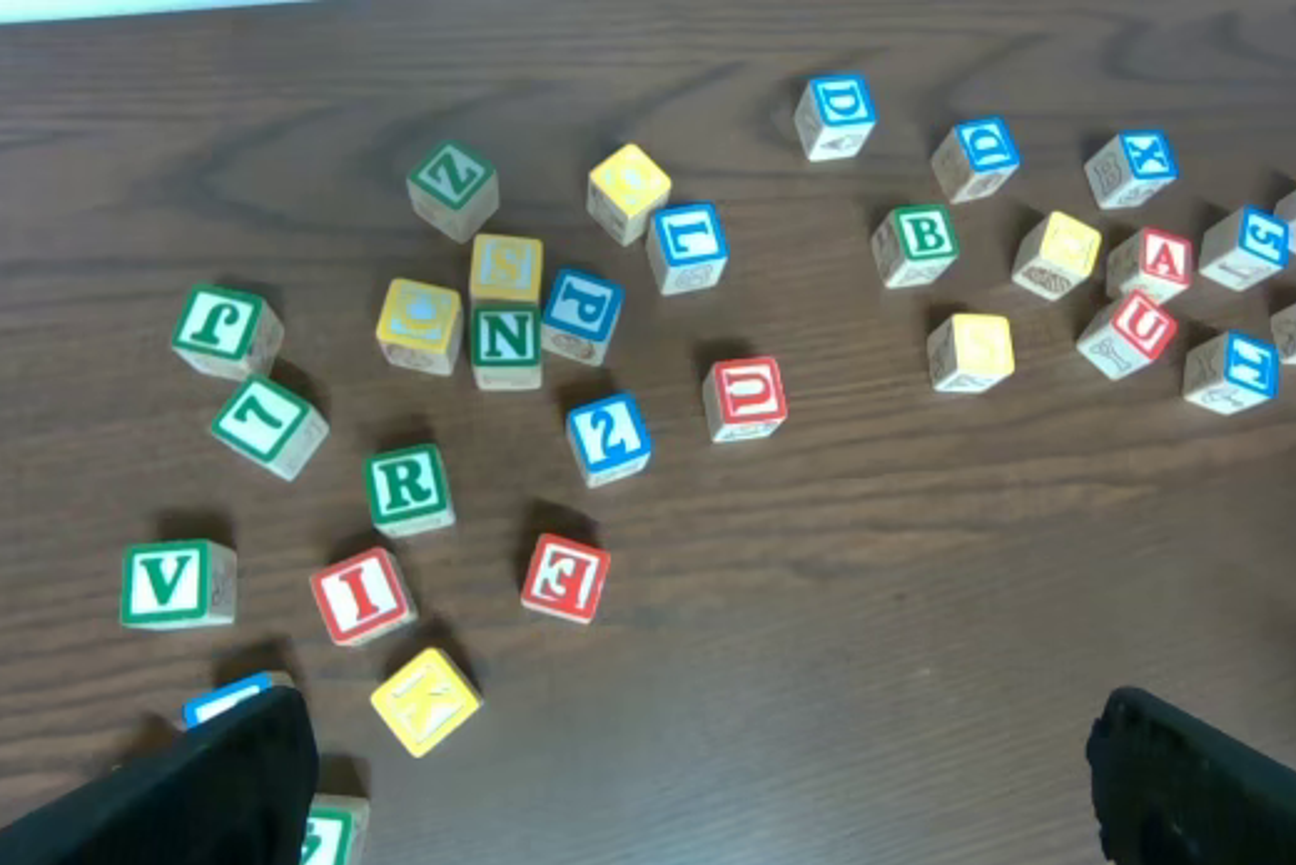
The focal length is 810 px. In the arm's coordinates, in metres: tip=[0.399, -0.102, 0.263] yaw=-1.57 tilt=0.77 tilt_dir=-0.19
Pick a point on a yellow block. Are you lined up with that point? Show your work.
Yellow block: pixel (427, 699)
Spot straight below the gripper: (574, 708)
Offset right in the image ≈ -0.057 m
Offset up in the image ≈ 0.003 m
Image right, in the arm's axes = (cos(yaw), sin(yaw)) = (cos(-1.57), sin(-1.57)) = (0.001, -1.000)
Image up, in the arm's axes = (-sin(yaw), cos(yaw)) = (1.000, 0.001)
Move = offset right · image right + offset up · image up = -0.057 · (0.001, -1.000) + 0.003 · (1.000, 0.001) = (0.003, 0.057) m
Target = tip + move = (0.399, -0.102) + (0.003, 0.057) = (0.402, -0.045) m
Distance to move = √(0.003² + 0.057²) = 0.057 m
Lined up (within 0.02 m)? 0.057 ≥ 0.02, so no
